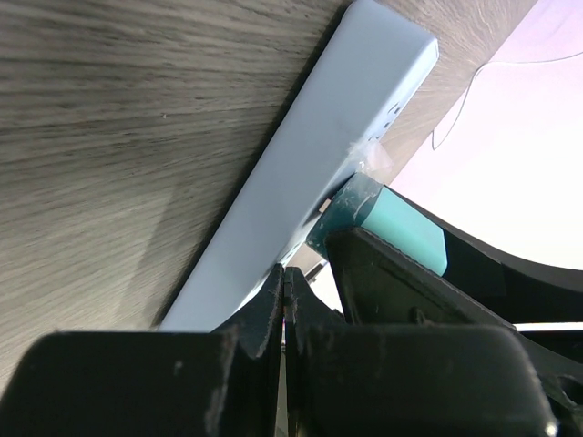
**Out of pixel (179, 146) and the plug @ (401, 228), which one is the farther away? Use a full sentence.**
Comparing pixel (179, 146) with the plug @ (401, 228), the object at greater depth is the plug @ (401, 228).

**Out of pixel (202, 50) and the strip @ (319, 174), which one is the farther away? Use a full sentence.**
Comparing pixel (202, 50) with the strip @ (319, 174), the object at greater depth is the strip @ (319, 174).

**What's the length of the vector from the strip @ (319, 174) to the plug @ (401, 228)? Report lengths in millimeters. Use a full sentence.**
The actual distance between the strip @ (319, 174) and the plug @ (401, 228) is close to 35 millimeters.

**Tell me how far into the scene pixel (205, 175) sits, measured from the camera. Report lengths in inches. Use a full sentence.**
In this image, the depth of pixel (205, 175) is roughly 4.5 inches.

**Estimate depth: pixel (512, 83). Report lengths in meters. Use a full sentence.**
The distance between the lens and pixel (512, 83) is 0.615 meters.

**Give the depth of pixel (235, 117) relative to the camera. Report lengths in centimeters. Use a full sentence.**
From where the picture was taken, pixel (235, 117) is about 10.5 centimeters away.

